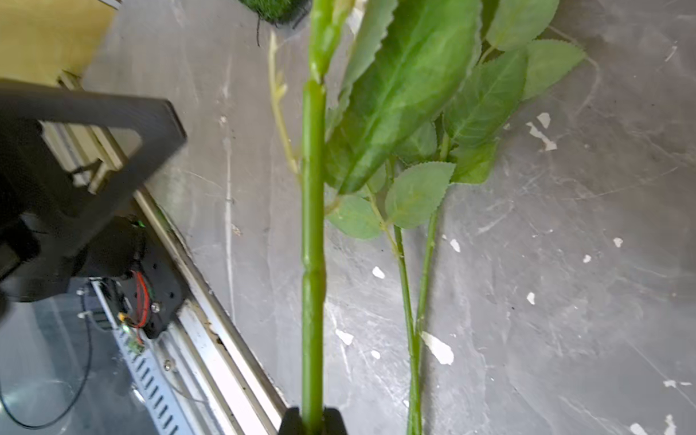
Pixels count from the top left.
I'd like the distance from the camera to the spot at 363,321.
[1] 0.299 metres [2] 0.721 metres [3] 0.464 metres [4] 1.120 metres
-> [1]
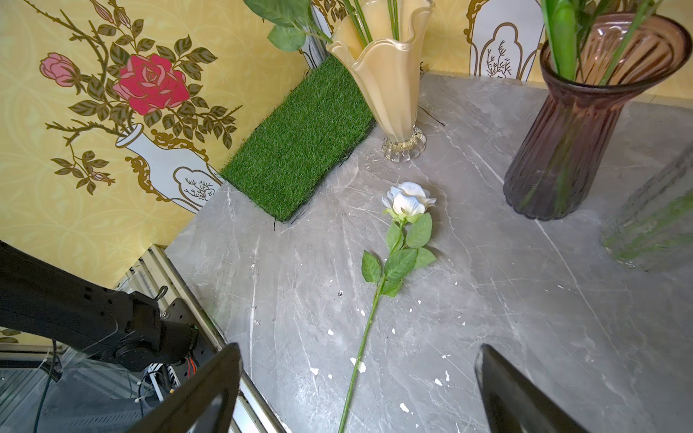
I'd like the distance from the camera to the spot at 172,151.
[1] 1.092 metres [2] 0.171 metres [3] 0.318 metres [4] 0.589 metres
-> [4]
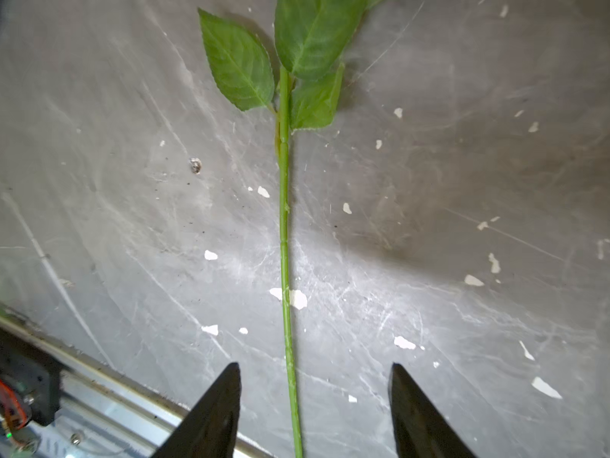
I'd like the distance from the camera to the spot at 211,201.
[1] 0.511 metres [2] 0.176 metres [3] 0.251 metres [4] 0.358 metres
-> [2]
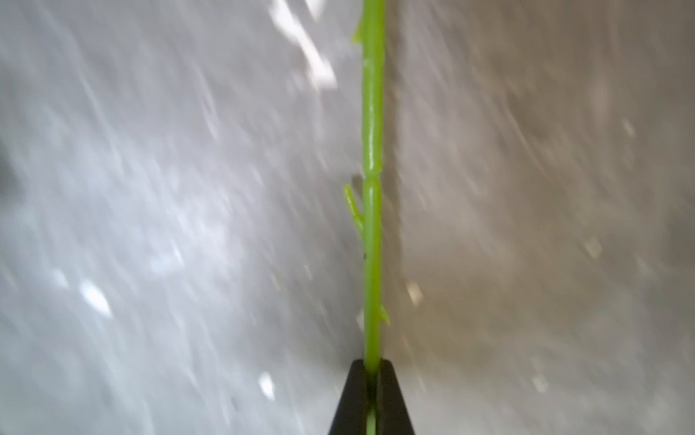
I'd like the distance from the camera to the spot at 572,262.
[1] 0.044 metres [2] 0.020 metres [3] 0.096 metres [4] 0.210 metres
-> [3]
